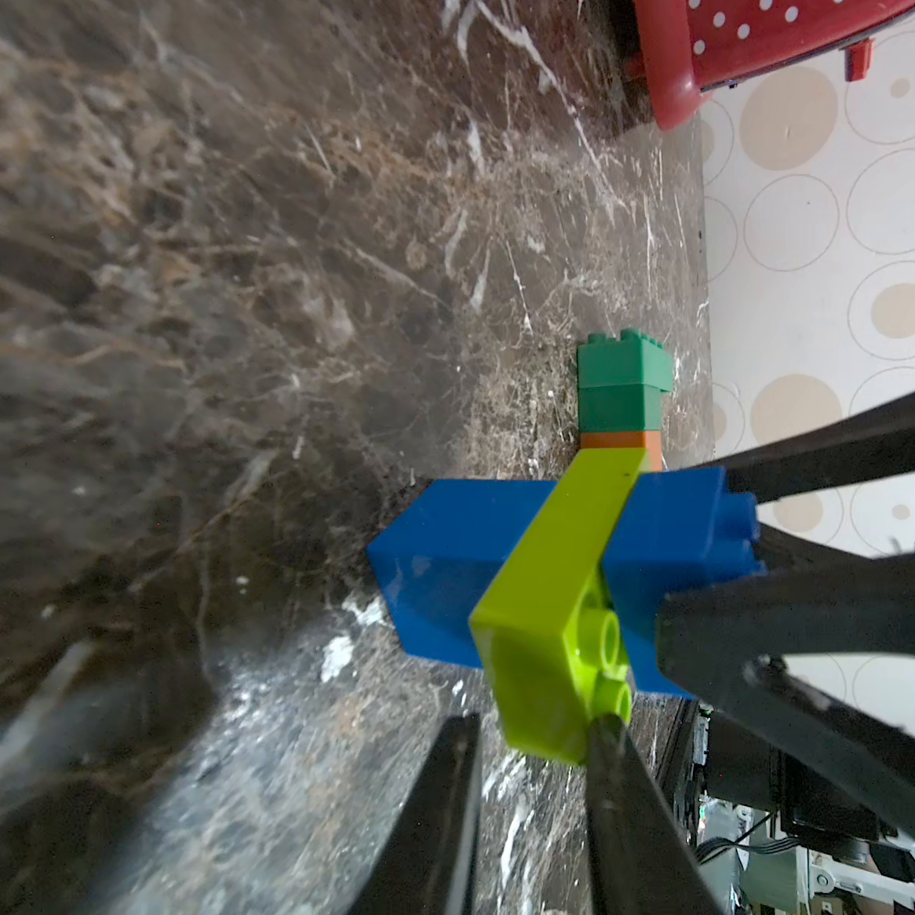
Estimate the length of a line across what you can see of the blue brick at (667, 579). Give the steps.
Physical size ≈ 3.6 cm
Opposite edges: (625, 648), (724, 486)
Apparent size = √((724 - 625)² + (648 - 486)²) = 190 px
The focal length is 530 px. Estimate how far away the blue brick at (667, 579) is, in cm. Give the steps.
Depth = focal length × physical size / apparent size = 530 × 3.6 / 190 = 10.0 cm
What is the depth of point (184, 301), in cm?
8.9
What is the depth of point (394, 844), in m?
0.07
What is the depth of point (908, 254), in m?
0.60
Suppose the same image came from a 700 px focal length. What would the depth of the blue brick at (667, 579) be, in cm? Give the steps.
Depth = focal length × physical size / apparent size = 700 × 3.6 / 190 = 13.3 cm
